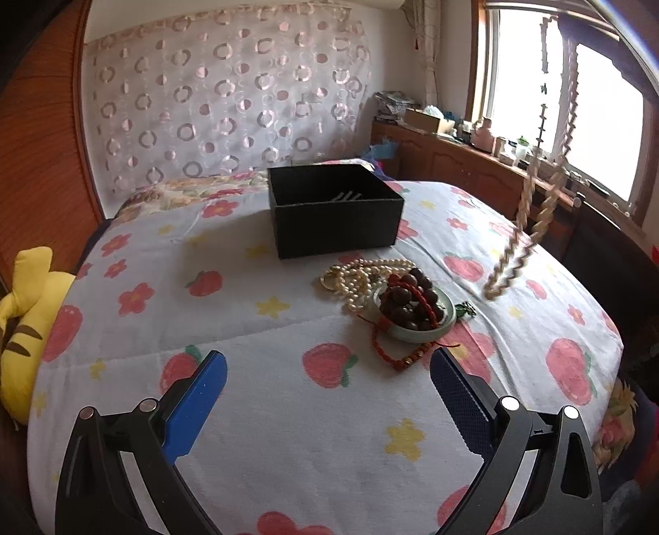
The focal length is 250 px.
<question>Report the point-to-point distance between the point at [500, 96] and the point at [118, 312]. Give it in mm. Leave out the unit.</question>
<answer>2333</answer>
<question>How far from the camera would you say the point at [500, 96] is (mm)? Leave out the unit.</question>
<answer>1210</answer>
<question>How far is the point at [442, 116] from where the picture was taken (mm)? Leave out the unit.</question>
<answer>1404</answer>
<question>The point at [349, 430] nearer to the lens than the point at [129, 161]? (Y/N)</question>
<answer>Y</answer>
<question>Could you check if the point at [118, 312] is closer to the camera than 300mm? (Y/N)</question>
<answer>Y</answer>
